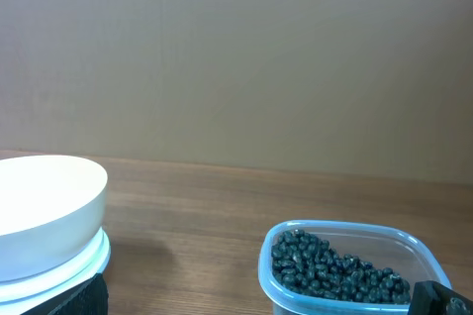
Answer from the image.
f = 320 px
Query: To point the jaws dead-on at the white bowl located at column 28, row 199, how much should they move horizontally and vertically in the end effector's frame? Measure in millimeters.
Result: left: 277 mm and down: 106 mm
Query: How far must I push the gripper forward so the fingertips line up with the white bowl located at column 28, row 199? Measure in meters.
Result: 0.254 m
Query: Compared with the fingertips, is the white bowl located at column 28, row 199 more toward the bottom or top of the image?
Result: top
